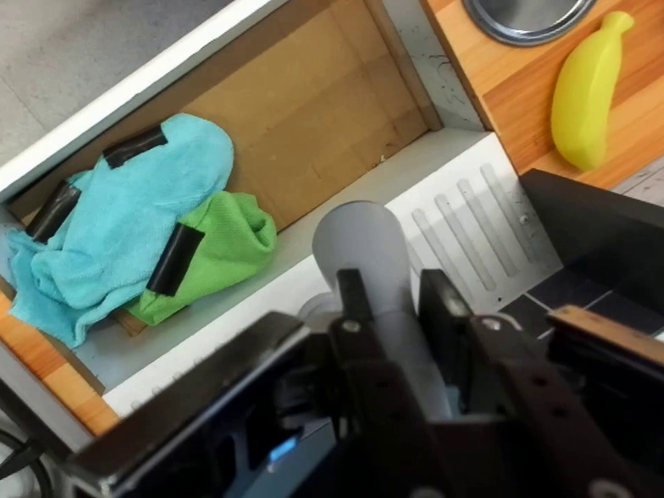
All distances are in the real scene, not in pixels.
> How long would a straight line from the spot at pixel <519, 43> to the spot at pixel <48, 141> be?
300 millimeters
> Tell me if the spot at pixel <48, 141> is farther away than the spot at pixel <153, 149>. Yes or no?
no
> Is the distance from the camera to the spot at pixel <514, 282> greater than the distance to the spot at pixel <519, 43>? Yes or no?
yes
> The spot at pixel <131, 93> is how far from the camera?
311 millimeters
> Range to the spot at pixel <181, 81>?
388 millimeters
